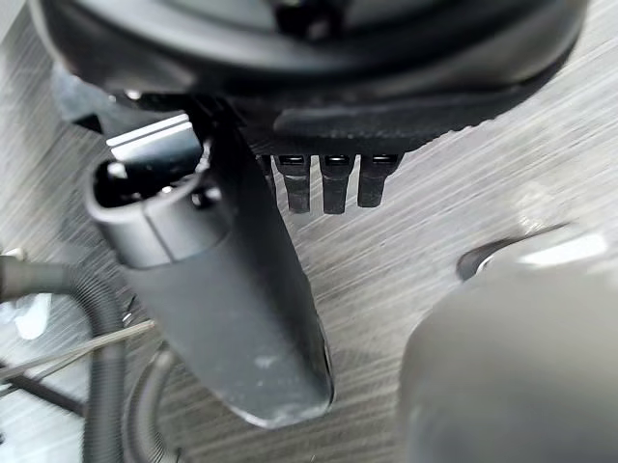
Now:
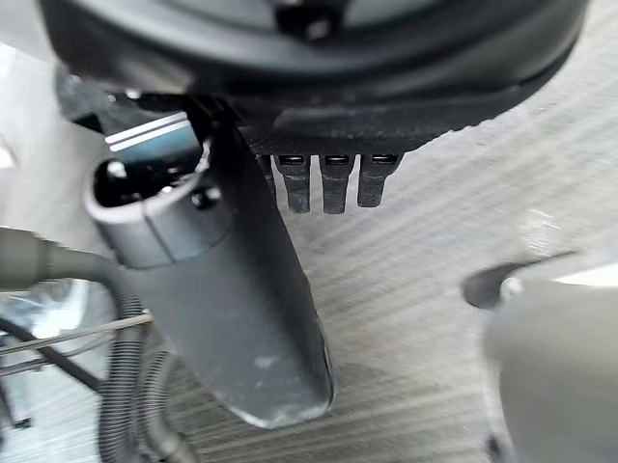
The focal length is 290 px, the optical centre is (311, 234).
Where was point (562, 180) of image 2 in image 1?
[558, 152]
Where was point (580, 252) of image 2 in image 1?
[572, 224]
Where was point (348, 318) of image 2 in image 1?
[341, 305]
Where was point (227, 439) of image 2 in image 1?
[220, 435]
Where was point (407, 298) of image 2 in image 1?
[401, 280]
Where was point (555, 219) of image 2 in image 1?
[551, 192]
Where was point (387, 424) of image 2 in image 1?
[383, 406]
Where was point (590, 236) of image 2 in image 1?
[585, 209]
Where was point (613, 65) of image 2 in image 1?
[607, 30]
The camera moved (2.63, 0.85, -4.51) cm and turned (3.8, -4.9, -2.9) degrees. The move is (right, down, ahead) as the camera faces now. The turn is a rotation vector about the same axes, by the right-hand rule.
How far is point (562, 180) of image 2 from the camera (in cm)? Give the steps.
Match in image 1: (558, 152)
Lens distortion: small
With the camera's turn undone = (558, 152) rotated by (-3.8, 4.9, 2.9) degrees = (604, 181)
Shift in x = 604 - 562 = 42 px
Pixels from centre = 604 - 311 = 293 px
Depth = (focal length * move right - pixels from centre * move ahead) / shift = (290 * 2.63 - 293 * (-4.51)) / 42 = (762.7 - (-1321.43)) / 42 = 2084.13 / 42 = 49.6 cm
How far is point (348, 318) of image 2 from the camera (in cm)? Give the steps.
Match in image 1: (341, 305)
Lens distortion: small
With the camera's turn undone = (341, 305) rotated by (-3.8, 4.9, 2.9) degrees = (363, 329)
Shift in x = 363 - 348 = 15 px
Pixels from centre = 363 - 311 = 52 px
Depth = (focal length * move right - pixels from centre * move ahead) / shift = (290 * 2.63 - 52 * (-4.51)) / 15 = (762.7 - (-234.52)) / 15 = 997.22 / 15 = 66.5 cm
